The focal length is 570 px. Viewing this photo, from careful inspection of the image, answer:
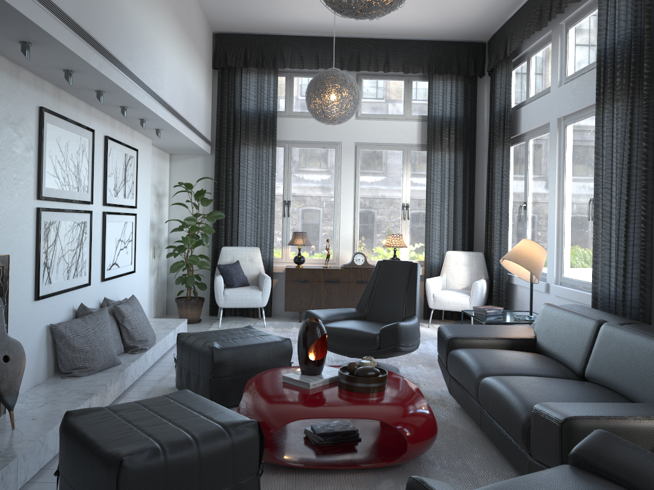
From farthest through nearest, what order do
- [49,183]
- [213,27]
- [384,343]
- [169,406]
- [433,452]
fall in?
[213,27] → [384,343] → [49,183] → [433,452] → [169,406]

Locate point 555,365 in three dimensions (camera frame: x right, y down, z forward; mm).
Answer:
(1263, 795, 3130)

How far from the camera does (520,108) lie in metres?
6.02

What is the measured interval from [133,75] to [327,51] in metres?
3.39

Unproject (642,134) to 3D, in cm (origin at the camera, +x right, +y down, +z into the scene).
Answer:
(204, -57, 366)

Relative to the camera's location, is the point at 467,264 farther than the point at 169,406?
Yes

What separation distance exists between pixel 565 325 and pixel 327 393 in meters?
1.53

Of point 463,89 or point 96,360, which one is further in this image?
point 463,89

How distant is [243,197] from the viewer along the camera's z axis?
6.59 metres

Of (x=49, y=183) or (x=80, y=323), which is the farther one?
(x=80, y=323)

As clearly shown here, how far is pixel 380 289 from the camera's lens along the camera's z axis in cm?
453

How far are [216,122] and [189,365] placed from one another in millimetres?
3749

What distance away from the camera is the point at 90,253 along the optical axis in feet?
12.9

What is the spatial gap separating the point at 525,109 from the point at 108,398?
15.3 ft

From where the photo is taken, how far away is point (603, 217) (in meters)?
3.97

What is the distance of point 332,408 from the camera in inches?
98.3

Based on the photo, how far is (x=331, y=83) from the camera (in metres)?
4.99

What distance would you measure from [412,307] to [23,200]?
2.72m

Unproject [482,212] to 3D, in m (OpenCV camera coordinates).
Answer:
(1.87, -0.12, 6.82)

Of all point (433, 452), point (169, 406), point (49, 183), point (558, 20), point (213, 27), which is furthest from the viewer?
point (213, 27)

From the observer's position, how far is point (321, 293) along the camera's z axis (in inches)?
246

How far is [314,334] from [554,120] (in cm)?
343

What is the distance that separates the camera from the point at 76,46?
8.90 feet
